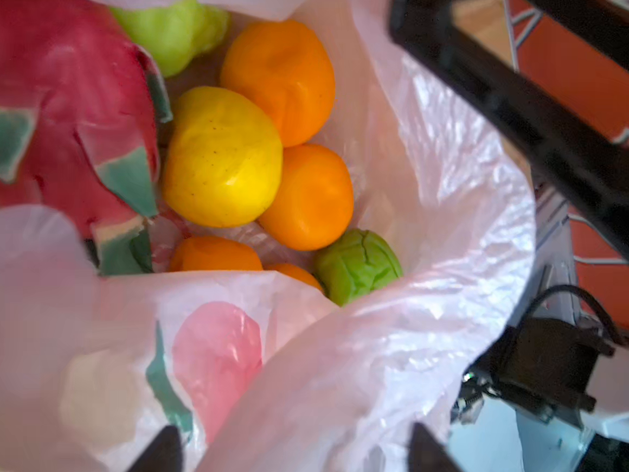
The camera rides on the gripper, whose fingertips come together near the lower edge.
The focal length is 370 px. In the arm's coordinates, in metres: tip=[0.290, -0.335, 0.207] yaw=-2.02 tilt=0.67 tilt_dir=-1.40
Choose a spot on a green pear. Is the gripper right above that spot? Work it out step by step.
Green pear: at (174, 35)
Going straight down, the gripper lands at: (141, 292)
Offset right in the image ≈ 0.008 m
Offset up in the image ≈ 0.137 m
Image right, in the arm's axes = (cos(yaw), sin(yaw)) = (cos(-2.02), sin(-2.02)) = (-0.434, -0.901)
Image up, in the arm's axes = (-sin(yaw), cos(yaw)) = (0.901, -0.434)
Move = offset right × image right + offset up × image up = 0.008 × (-0.434, -0.901) + 0.137 × (0.901, -0.434) = (0.120, -0.067) m
Goal = tip + move = (0.290, -0.335) + (0.120, -0.067) = (0.410, -0.402) m
Length of the move = √(0.120² + (-0.067)²) = 0.137 m
Lined up (within 0.02 m)? 0.137 ≥ 0.02, so no
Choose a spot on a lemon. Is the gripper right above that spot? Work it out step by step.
Lemon: at (221, 158)
Going straight down, the gripper lands at: (141, 292)
Offset right in the image ≈ 0.027 m
Offset up in the image ≈ 0.078 m
Image right, in the arm's axes = (cos(yaw), sin(yaw)) = (cos(-2.02), sin(-2.02)) = (-0.434, -0.901)
Image up, in the arm's axes = (-sin(yaw), cos(yaw)) = (0.901, -0.434)
Move = offset right × image right + offset up × image up = 0.027 × (-0.434, -0.901) + 0.078 × (0.901, -0.434) = (0.059, -0.058) m
Goal = tip + move = (0.290, -0.335) + (0.059, -0.058) = (0.349, -0.393) m
Length of the move = √(0.059² + (-0.058)²) = 0.083 m
Lined up (within 0.02 m)? 0.083 ≥ 0.02, so no
